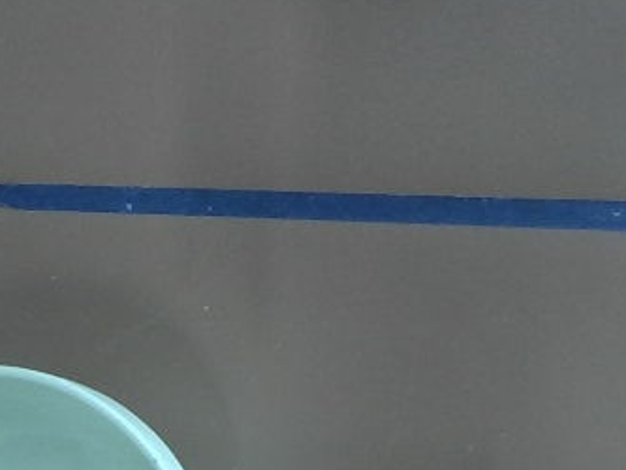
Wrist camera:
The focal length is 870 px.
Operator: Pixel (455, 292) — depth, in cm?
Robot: 29.4 cm
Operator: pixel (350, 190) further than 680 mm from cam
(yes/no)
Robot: No
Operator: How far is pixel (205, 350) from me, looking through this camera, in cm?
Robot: 30.7 cm
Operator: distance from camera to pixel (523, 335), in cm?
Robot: 28.9 cm
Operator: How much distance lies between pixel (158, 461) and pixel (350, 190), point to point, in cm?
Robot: 11.0 cm
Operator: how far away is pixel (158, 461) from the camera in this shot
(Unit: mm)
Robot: 277 mm
